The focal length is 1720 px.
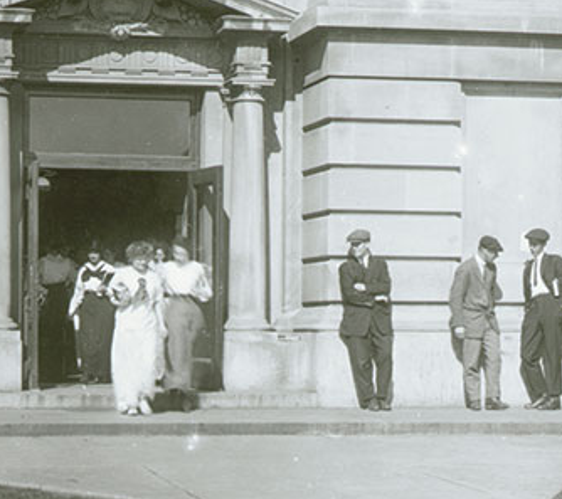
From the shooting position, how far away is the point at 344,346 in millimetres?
20558

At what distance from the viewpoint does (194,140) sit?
2165 cm

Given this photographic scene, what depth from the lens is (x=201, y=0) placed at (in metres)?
21.0

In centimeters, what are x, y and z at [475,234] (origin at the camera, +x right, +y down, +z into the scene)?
(237, -19, 2129)

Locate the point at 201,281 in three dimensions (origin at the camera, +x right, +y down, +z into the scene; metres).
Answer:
(-0.90, 0.36, 19.38)

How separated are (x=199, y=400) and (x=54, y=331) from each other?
5682 millimetres

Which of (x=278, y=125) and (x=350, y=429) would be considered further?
(x=278, y=125)

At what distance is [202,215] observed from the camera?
21306mm

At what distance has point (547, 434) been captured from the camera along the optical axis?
17931 mm

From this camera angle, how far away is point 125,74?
21301mm

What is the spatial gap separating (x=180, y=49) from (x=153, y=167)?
4.96 feet

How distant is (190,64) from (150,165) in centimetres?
137

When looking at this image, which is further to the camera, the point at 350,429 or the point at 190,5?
the point at 190,5

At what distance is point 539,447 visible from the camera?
16.1 m

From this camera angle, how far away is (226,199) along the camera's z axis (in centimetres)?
2138

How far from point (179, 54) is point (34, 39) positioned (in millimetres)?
1825

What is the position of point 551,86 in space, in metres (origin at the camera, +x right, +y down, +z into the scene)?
(3.33, -2.02, 21.54)

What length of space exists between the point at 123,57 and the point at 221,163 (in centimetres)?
179

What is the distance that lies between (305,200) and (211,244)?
155cm

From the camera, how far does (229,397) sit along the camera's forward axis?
1998cm
